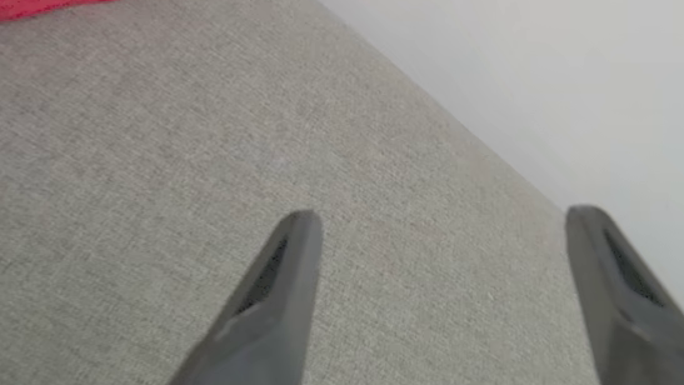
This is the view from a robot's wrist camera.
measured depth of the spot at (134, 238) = 22.2 cm.
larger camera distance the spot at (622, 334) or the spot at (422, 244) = The spot at (422, 244).
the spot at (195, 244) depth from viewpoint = 23.3 cm.
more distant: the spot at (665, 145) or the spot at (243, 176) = The spot at (665, 145).
